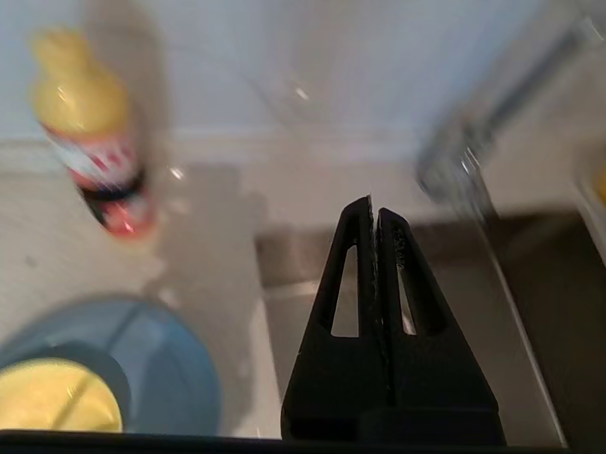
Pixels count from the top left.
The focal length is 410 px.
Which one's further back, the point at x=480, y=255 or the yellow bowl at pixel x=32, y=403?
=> The point at x=480, y=255
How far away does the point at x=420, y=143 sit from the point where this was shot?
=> Roughly 0.565 m
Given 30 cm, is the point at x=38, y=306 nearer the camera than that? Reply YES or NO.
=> NO
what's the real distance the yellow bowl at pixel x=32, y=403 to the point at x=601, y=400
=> Roughly 0.724 m
